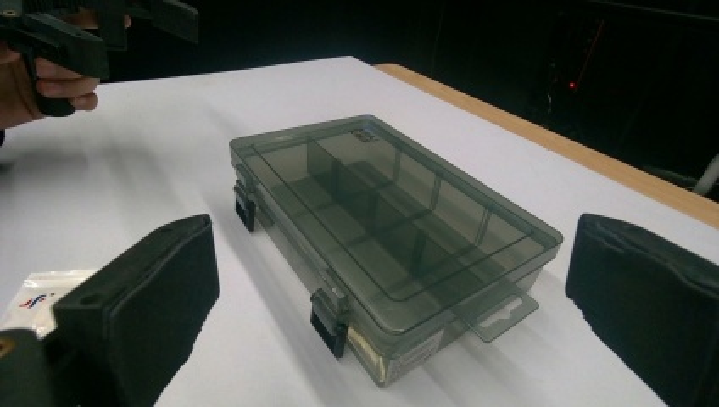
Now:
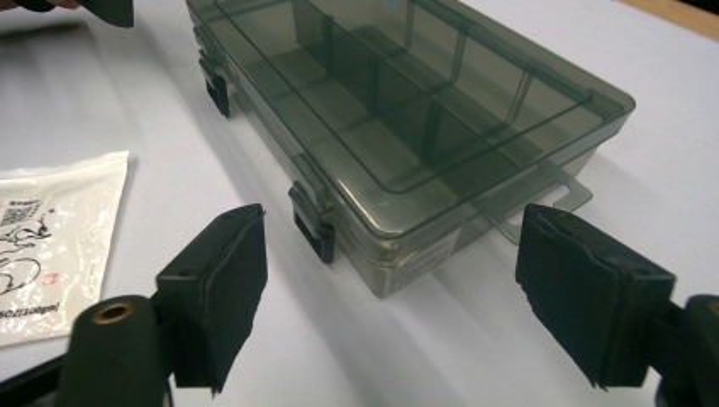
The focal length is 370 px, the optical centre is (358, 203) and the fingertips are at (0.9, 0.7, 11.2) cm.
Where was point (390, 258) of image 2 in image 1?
[392, 351]
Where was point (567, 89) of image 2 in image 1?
[516, 223]
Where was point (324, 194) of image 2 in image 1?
[344, 299]
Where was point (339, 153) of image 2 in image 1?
[350, 264]
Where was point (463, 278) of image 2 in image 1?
[447, 372]
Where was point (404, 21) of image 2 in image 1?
[393, 160]
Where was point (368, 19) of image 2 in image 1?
[364, 157]
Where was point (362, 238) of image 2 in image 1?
[372, 334]
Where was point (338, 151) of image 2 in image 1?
[348, 262]
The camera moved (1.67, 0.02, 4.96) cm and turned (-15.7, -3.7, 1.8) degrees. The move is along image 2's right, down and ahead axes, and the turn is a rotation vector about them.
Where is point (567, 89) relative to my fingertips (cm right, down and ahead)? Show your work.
Match in image 1: (516, 223)
Lens distortion: small
Corrected for the turn = (516, 223) rotated by (15.7, 3.7, -1.8) degrees = (549, 114)
Disparity in y = 114 - 89 = 25 px
Pixels from centre = 114 - 203 = -89 px
Depth = (focal length * move down - pixels from centre * move ahead) / disparity = (370 * 0.02 - (-89) * 4.96) / 25 = (7.4 - (-441.44)) / 25 = 448.84 / 25 = 18.0 cm
Right of the camera = (x - centre x) * depth / focal length = (567 - 358) * 18.0 / 370 = 10.2 cm
Down from the camera = (y - centre y) * depth / focal length = (89 - 203) * 18.0 / 370 = -5.5 cm
From the fingertips = (right, down, depth) - fingertips = (10.2, -5.5, 18.0) - (0.9, 0.7, 11.2) = (9.3, -6.2, 6.8) cm
Would closing now pinch that exact spot? no
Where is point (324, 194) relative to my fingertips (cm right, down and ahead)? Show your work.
Match in image 1: (344, 299)
Lens distortion: small
Corrected for the turn = (344, 299) rotated by (15.7, 3.7, -1.8) degrees = (369, 196)
Disparity in x = 369 - 324 = 45 px
Pixels from centre = 369 - 358 = 11 px
Depth = (focal length * move right - pixels from centre * move ahead) / disparity = (370 * 1.67 - 11 * 4.96) / 45 = (617.9 - 54.56) / 45 = 563.34 / 45 = 12.5 cm
Right of the camera = (x - centre x) * depth / focal length = (324 - 358) * 12.5 / 370 = -1.1 cm
Down from the camera = (y - centre y) * depth / focal length = (194 - 203) * 12.5 / 370 = -0.3 cm
From the fingertips = (right, down, depth) - fingertips = (-1.1, -0.3, 12.5) - (0.9, 0.7, 11.2) = (-2.0, -1.0, 1.3) cm
Would closing now pinch that exact spot? no
